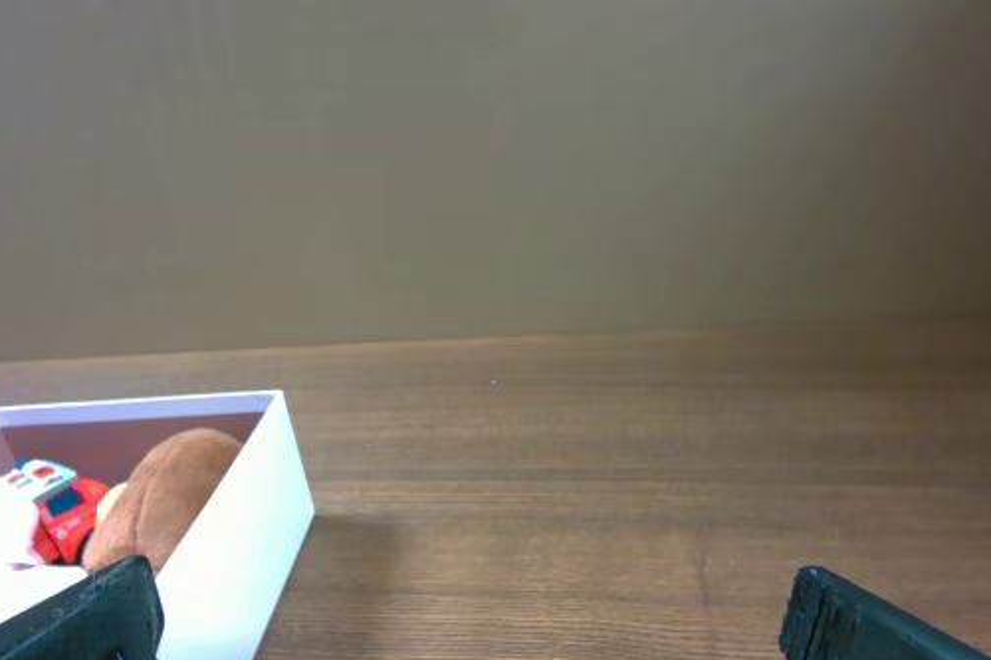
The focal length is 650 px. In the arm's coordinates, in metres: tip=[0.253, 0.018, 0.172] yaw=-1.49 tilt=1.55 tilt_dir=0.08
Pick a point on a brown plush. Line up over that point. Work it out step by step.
Brown plush: pixel (179, 472)
Going straight down, the gripper lands: below the image
Gap right in the image ≈ -0.163 m
Gap up in the image ≈ 0.191 m
Image right, in the arm's axes = (cos(yaw), sin(yaw)) = (cos(-1.49), sin(-1.49)) = (0.081, -0.997)
Image up, in the arm's axes = (-sin(yaw), cos(yaw)) = (0.997, 0.081)
Move = gap right · image right + gap up · image up = -0.163 · (0.081, -0.997) + 0.191 · (0.997, 0.081) = (0.177, 0.178) m
Target = tip + move = (0.253, 0.018) + (0.177, 0.178) = (0.430, 0.196) m
Distance to move = √(0.177² + 0.178²) = 0.251 m
Already lined up (within 0.02 m)? 0.251 ≥ 0.02, so no
